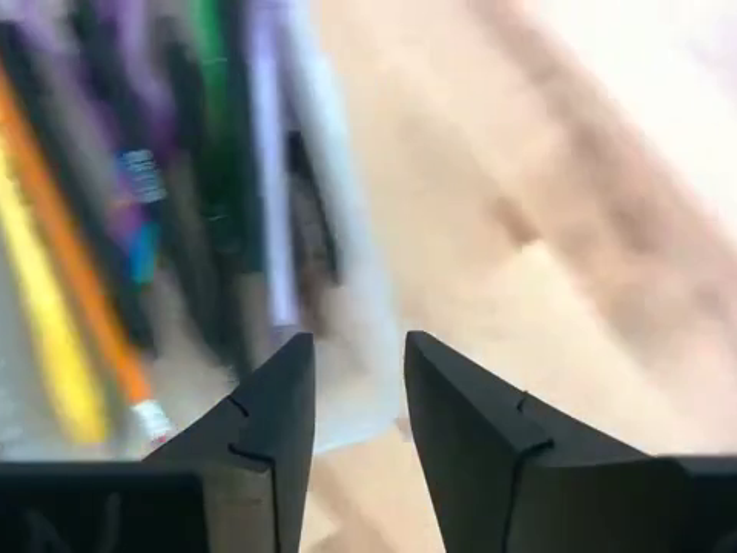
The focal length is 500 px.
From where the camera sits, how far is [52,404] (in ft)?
0.621

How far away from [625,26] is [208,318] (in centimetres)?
19.9

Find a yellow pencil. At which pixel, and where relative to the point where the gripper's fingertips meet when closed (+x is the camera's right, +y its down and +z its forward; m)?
(26, 277), offset (-0.127, -0.018, 0.063)

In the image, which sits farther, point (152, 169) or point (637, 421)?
point (637, 421)

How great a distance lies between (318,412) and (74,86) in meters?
0.156

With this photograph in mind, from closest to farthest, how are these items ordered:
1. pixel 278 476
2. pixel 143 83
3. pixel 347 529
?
pixel 278 476, pixel 143 83, pixel 347 529

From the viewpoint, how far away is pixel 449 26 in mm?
200

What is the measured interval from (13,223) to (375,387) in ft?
0.497

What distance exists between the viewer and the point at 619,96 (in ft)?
0.676

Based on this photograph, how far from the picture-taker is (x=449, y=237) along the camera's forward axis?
20.1cm

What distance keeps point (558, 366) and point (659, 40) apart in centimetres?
13.5

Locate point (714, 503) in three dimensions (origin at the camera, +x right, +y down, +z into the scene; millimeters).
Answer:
(25, 16, 38)

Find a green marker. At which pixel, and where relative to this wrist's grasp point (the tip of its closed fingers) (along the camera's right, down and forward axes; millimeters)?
(217, 77), offset (-54, -90, 64)

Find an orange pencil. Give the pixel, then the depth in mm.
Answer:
(66, 248), 176 mm

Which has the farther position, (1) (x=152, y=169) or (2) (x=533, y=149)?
(2) (x=533, y=149)

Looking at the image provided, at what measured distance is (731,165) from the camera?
21.0 centimetres

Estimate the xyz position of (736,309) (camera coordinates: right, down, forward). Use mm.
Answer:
(146, 13, 211)

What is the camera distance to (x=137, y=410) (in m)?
0.184

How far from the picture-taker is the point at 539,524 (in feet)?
0.192

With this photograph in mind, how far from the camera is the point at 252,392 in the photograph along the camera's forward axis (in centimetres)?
7.4
